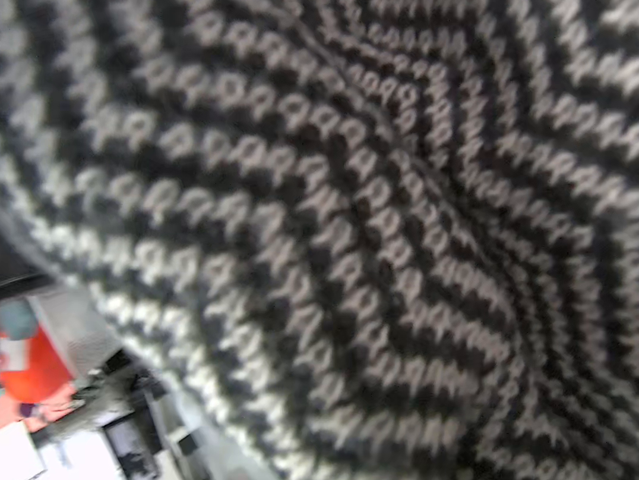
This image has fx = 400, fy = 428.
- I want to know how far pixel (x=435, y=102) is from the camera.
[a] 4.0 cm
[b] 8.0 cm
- b
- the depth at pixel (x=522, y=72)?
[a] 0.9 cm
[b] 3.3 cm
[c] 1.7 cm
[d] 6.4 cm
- d
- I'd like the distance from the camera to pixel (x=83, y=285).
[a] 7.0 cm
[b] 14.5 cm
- a
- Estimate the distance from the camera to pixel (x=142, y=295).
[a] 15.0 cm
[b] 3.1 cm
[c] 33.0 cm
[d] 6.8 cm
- d
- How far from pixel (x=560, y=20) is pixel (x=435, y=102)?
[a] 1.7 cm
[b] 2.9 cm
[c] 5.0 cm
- b
